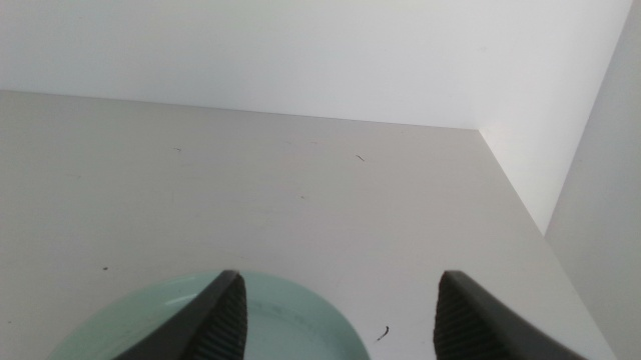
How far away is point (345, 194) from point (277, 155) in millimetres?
106

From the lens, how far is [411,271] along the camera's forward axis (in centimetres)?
37.1

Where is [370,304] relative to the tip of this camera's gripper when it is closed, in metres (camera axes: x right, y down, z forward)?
(0.030, 0.062, 0.220)

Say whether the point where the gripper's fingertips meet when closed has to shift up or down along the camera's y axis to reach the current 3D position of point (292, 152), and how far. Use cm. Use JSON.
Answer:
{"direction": "up", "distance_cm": 6.3}

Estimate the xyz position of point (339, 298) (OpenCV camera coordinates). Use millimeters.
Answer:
(14, 90, 342)

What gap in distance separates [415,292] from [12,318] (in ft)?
0.932

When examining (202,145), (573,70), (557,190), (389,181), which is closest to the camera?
(389,181)

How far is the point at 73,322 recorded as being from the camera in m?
0.306

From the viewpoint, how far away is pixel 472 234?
0.420m

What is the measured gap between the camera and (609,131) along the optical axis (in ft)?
1.836

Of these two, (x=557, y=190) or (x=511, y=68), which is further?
(x=557, y=190)

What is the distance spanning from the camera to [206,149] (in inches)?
20.67

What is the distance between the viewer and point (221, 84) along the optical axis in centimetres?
60.6

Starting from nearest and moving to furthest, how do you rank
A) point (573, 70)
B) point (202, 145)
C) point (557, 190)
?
point (202, 145) → point (573, 70) → point (557, 190)

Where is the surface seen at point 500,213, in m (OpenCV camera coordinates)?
(0.178, 0.034, 0.452)

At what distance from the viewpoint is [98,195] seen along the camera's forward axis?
17.02 inches

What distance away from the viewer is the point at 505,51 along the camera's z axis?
56.6cm

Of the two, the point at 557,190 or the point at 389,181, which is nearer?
the point at 389,181

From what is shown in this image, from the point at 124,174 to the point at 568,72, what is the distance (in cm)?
54.2

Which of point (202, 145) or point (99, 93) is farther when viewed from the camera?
point (99, 93)

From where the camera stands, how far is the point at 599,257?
1.839 ft

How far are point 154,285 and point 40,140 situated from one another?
312 millimetres

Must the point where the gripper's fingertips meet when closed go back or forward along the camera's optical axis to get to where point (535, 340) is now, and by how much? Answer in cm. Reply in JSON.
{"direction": "back", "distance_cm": 3.7}

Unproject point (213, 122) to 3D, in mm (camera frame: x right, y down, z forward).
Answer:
(-139, -73, 588)

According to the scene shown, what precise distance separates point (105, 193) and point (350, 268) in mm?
247

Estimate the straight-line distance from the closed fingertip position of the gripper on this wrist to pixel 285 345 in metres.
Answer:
0.198
